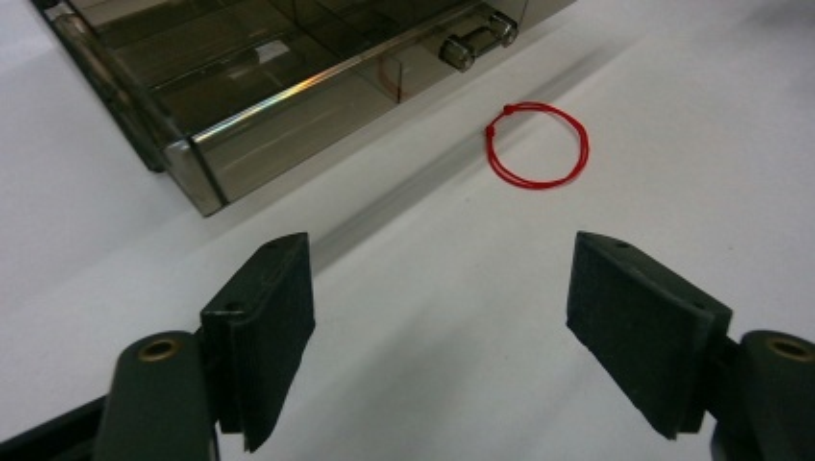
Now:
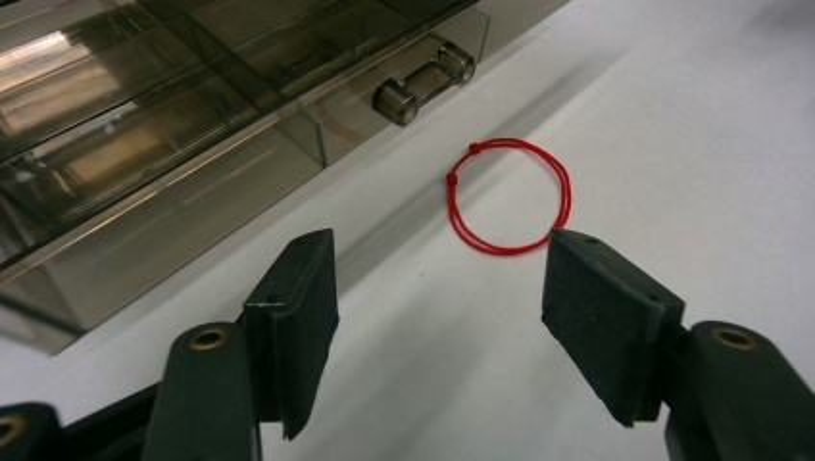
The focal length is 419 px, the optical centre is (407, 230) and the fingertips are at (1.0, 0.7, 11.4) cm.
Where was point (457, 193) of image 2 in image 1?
[494, 142]
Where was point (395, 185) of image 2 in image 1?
[442, 134]
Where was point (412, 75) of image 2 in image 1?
[469, 35]
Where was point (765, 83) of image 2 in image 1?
[755, 69]
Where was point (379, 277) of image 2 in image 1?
[433, 200]
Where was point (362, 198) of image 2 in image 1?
[415, 143]
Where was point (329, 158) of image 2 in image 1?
[403, 94]
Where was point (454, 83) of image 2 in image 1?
[501, 43]
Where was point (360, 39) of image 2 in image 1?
[413, 18]
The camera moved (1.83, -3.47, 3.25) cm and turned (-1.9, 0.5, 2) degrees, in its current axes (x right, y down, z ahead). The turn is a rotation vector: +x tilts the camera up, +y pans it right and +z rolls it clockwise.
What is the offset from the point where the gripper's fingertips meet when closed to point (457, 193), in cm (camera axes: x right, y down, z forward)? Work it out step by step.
In image 1: (494, 142)
Lens distortion: small
With the camera's turn undone = (494, 142) rotated by (1.9, -0.5, -2) degrees = (487, 125)
Disparity in y = 125 - 193 = -68 px
Pixels from centre = 125 - 230 = -105 px
Depth = (focal length * move down - pixels from centre * move ahead) / disparity = (419 * (-3.47) - (-105) * 3.25) / (-68) = (-1453.93 - (-341.25)) / (-68) = -1112.68 / (-68) = 16.4 cm
Right of the camera = (x - centre x) * depth / focal length = (457 - 407) * 16.4 / 419 = 2.0 cm
Down from the camera = (y - centre y) * depth / focal length = (193 - 230) * 16.4 / 419 = -1.4 cm
Offset = (right, down, depth) - fingertips = (2.0, -1.4, 16.4) - (1.0, 0.7, 11.4) = (1.0, -2.1, 5.0) cm
Would the fingertips close on that exact spot? no
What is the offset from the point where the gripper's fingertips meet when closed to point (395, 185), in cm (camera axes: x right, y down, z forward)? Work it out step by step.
In image 1: (442, 134)
Lens distortion: small
With the camera's turn undone = (442, 134) rotated by (1.9, -0.5, -2) degrees = (435, 118)
Disparity in y = 118 - 185 = -67 px
Pixels from centre = 118 - 230 = -112 px
Depth = (focal length * move down - pixels from centre * move ahead) / disparity = (419 * (-3.47) - (-112) * 3.25) / (-67) = (-1453.93 - (-364)) / (-67) = -1089.93 / (-67) = 16.3 cm
Right of the camera = (x - centre x) * depth / focal length = (395 - 407) * 16.3 / 419 = -0.5 cm
Down from the camera = (y - centre y) * depth / focal length = (185 - 230) * 16.3 / 419 = -1.8 cm
Offset = (right, down, depth) - fingertips = (-0.5, -1.8, 16.3) - (1.0, 0.7, 11.4) = (-1.5, -2.5, 4.9) cm
Would the fingertips close on that exact spot? no
